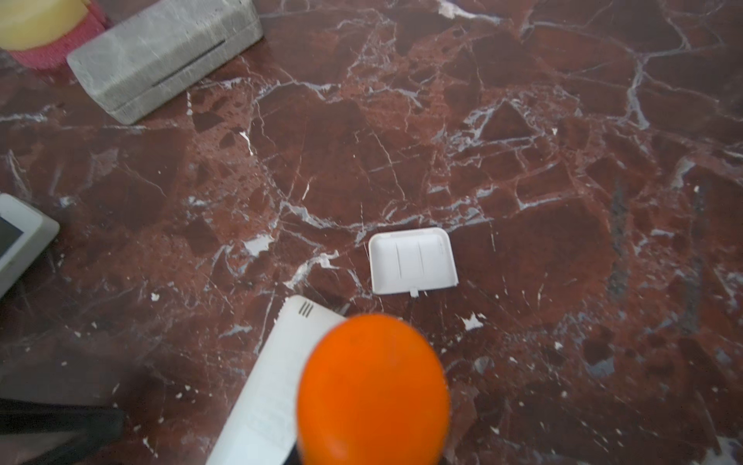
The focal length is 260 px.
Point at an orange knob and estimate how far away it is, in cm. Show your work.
Position in the image: (372, 401)
Opposite edges: (298, 389), (447, 389)
Size in the image = 447 - 298 = 149 px
Actual size ≈ 3.9 cm
Distance = focal length × actual size / size in the image = 260 × 3.9 / 149 = 6.8 cm
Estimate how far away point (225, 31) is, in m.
0.245
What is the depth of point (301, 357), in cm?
15.2
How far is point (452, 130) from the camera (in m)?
0.222
